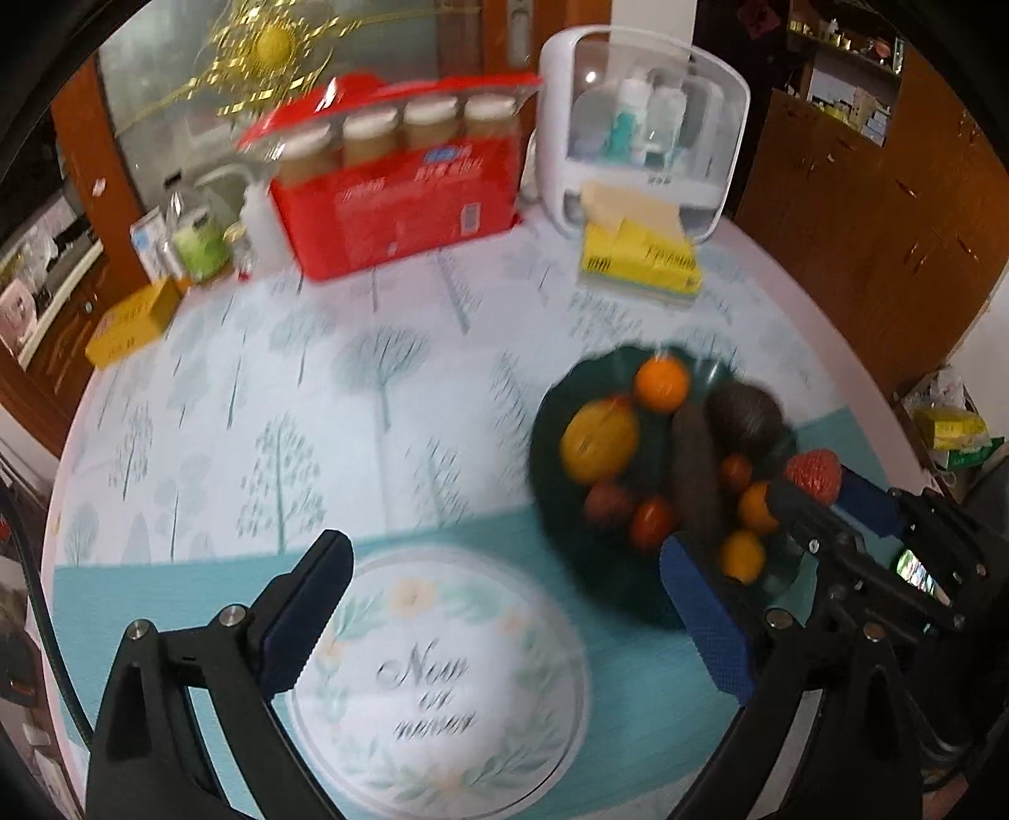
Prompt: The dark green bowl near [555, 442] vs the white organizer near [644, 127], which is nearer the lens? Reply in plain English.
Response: Of the dark green bowl near [555, 442] and the white organizer near [644, 127], the lower depth value goes to the dark green bowl.

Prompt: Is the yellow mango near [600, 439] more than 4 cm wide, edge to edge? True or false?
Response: true

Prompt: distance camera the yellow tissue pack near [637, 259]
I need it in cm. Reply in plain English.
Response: Relative to the camera, the yellow tissue pack near [637, 259] sits at a depth of 35.5 cm.

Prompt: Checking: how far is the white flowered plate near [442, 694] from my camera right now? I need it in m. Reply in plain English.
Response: From the viewpoint of this photo, the white flowered plate near [442, 694] is 0.198 m away.

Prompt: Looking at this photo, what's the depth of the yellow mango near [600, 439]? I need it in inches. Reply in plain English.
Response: Looking through the camera, the yellow mango near [600, 439] is about 9.4 in away.

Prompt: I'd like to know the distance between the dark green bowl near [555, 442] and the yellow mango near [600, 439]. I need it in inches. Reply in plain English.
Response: Between the dark green bowl near [555, 442] and the yellow mango near [600, 439], the distance is 1.6 in.

